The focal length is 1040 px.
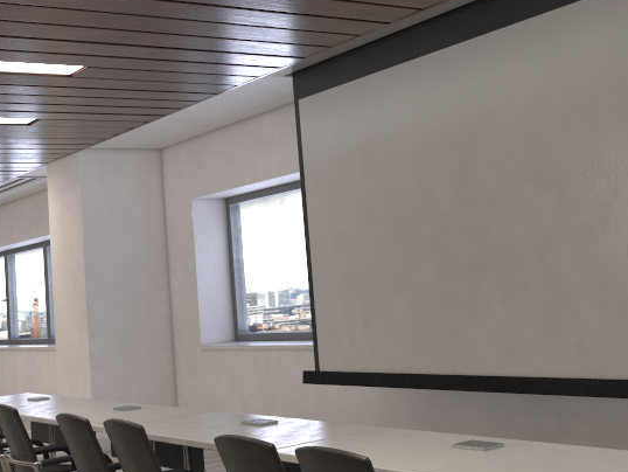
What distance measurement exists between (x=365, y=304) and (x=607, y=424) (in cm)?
174

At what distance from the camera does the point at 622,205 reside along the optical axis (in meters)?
5.00

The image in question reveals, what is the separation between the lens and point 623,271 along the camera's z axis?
5016 millimetres

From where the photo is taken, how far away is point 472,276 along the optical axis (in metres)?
5.95

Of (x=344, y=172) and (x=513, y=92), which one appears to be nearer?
(x=513, y=92)

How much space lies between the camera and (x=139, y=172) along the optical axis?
1066 centimetres

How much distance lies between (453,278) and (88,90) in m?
2.34

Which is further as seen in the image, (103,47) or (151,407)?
(151,407)

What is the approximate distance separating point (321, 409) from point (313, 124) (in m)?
2.50

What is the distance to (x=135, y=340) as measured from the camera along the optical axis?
1051 centimetres

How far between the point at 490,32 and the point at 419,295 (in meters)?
1.68

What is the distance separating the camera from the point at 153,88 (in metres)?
5.32

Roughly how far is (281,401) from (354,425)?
452cm

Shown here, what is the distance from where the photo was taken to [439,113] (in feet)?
20.1

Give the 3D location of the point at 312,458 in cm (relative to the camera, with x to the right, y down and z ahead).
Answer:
(0, 65, 309)

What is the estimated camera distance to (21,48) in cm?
431

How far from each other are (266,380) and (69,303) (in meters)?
2.55

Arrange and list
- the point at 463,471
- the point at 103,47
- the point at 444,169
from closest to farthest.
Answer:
the point at 463,471
the point at 103,47
the point at 444,169

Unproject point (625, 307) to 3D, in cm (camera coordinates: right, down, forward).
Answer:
(153, 36, 503)

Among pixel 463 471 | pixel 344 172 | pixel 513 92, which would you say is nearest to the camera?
pixel 463 471

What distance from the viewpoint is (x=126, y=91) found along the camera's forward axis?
211 inches

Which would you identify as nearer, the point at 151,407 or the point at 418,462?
the point at 418,462

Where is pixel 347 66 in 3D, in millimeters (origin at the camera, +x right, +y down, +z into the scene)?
(223, -1142, 6907)
